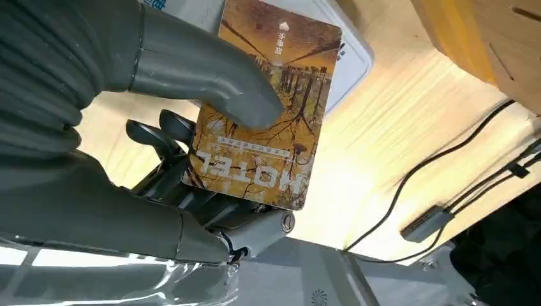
Looking at this photo, what's the depth of the spot at 350,190? Give it in millimeters. A rough figure will do.
=> About 317 mm.
Looking at this photo, what's the depth of the spot at 473,128? Give it in millimeters. A rough figure will do.
=> About 298 mm.
Looking at this photo, what's the depth of the spot at 455,165? Give it in millimeters. A rough figure will do.
=> About 335 mm.
Looking at this photo, what's the depth of the spot at 330,34? Give it in millimeters. A rough figure will do.
=> About 131 mm.
Looking at this photo, what's the depth of the spot at 471,168? Give it in millimeters. A rough figure will do.
=> About 348 mm.
Looking at this photo, what's the depth of the spot at 380,204? Give it in millimeters. A rough figure will do.
=> About 349 mm.
Where along the depth axis is the spot at 440,129, counting from the camera? Give it in millimeters. A rough figure will do.
=> Depth: 288 mm.
